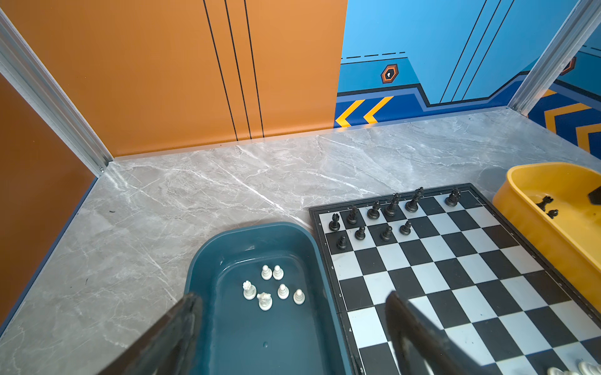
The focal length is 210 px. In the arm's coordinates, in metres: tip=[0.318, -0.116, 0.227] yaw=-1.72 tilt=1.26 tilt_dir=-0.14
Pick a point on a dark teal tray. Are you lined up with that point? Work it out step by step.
Dark teal tray: at (282, 340)
Where the gripper would land if it went straight down: (292, 372)
Error right in the picture ≈ -0.011 m
Error up in the picture ≈ 0.029 m
Picture right, in the arm's axes = (cos(yaw), sin(yaw)) = (cos(-1.72), sin(-1.72)) = (-0.149, -0.989)
Picture up, in the arm's axes = (-sin(yaw), cos(yaw)) = (0.989, -0.149)
Move = error right × picture right + error up × picture up = -0.011 × (-0.149, -0.989) + 0.029 × (0.989, -0.149) = (0.030, 0.007) m
Target = tip + move = (0.318, -0.116) + (0.030, 0.007) = (0.348, -0.109) m
Distance to move = √(0.030² + 0.007²) = 0.031 m
Lined up (within 0.02 m)? 0.031 ≥ 0.02, so no
